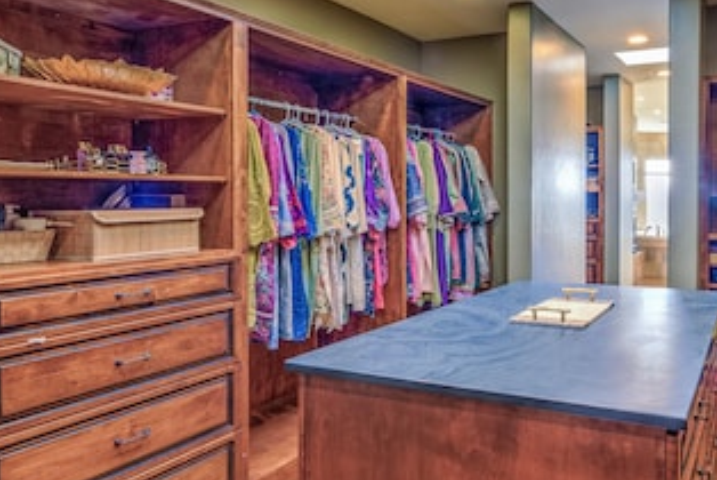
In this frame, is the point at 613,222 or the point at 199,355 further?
the point at 613,222

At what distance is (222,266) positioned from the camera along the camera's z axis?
8.42ft

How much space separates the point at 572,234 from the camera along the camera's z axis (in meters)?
4.96

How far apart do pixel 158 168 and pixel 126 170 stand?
15 centimetres

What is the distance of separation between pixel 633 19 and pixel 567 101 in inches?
30.8

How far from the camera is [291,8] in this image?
12.7 ft

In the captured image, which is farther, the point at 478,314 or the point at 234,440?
the point at 234,440

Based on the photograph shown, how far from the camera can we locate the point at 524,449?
47.8 inches

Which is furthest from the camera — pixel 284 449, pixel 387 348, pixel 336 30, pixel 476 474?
pixel 336 30

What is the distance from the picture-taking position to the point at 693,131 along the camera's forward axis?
3.55m

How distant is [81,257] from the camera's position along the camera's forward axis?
2.27 metres

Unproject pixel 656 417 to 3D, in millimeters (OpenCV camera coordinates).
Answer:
(508, 299, 1057)

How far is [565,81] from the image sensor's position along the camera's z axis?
4878mm

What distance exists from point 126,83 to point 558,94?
3.44 meters

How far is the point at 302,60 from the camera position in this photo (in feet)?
10.9

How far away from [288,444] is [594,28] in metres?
3.76

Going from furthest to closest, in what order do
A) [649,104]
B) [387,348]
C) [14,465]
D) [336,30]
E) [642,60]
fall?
[649,104], [642,60], [336,30], [14,465], [387,348]

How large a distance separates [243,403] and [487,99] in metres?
3.02

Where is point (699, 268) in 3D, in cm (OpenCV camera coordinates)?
(207, 17, 370)

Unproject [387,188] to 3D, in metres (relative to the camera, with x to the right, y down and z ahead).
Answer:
(0.17, -0.30, 3.58)

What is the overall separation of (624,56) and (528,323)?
4.82 m

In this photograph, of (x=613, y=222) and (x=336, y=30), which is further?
(x=613, y=222)

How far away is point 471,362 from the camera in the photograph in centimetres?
146
